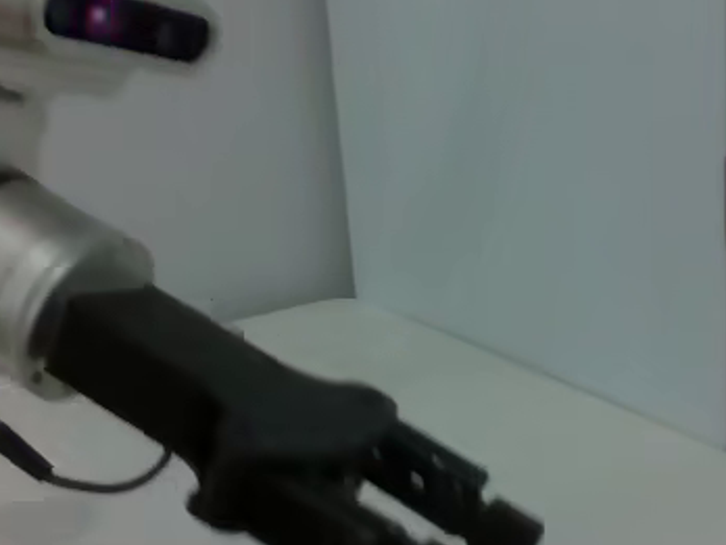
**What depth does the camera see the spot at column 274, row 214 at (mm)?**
892 millimeters

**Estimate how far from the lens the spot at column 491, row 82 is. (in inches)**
27.4 inches

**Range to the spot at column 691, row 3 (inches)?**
21.6 inches

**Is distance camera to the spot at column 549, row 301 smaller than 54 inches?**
yes

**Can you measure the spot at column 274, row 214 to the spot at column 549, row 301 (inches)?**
10.5 inches

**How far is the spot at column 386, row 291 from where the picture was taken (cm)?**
85.5 centimeters

